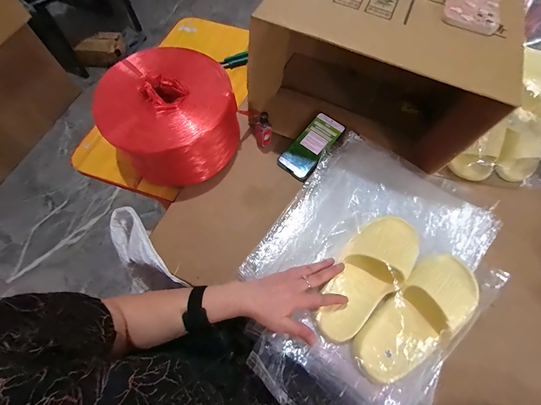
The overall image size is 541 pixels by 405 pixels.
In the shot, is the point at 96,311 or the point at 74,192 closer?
the point at 96,311

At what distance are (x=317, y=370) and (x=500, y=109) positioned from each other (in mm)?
477

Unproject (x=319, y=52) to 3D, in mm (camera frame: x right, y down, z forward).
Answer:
(109, -336, 580)

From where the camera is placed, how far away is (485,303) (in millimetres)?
422

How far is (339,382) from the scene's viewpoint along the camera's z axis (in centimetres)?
40.4

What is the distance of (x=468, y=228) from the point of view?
1.619ft

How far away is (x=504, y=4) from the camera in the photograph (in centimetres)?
42.4

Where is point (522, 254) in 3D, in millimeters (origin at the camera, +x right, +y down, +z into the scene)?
(508, 105, 522)

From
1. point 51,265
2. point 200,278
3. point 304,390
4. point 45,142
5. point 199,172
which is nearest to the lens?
point 304,390

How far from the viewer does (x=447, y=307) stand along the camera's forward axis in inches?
15.71

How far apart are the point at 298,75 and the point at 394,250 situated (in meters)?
0.451

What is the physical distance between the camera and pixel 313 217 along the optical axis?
49.4cm

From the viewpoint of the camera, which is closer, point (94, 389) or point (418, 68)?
point (94, 389)

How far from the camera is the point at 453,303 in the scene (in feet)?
1.330

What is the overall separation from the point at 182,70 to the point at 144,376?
1.733 ft

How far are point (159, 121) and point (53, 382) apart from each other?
402 mm

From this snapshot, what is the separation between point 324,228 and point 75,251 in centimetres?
124.5

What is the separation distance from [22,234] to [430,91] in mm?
1716

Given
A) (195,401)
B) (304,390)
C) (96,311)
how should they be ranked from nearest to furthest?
1. (195,401)
2. (96,311)
3. (304,390)

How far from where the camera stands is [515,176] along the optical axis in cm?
56.7

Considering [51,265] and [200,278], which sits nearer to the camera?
[200,278]

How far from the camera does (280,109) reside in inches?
24.17

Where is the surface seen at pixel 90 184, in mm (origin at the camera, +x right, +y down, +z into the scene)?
(-884, -88, 1269)
